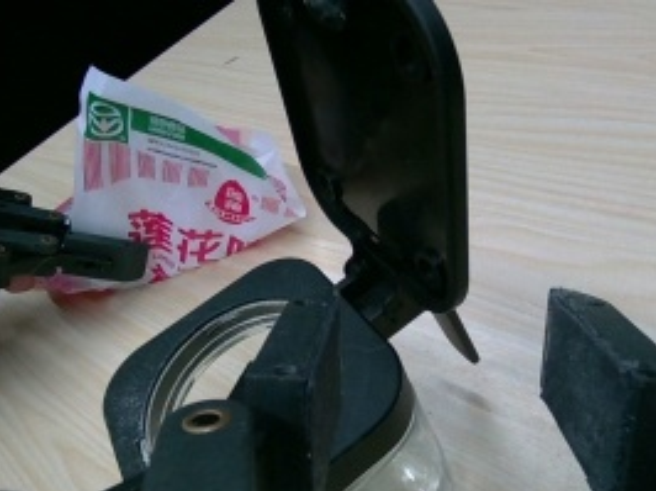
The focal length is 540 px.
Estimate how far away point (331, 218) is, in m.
0.16
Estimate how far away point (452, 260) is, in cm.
11.2
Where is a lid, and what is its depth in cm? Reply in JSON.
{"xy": [371, 122], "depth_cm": 11.3}
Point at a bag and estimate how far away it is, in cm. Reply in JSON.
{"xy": [183, 186], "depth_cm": 28.4}
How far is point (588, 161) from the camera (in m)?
0.28
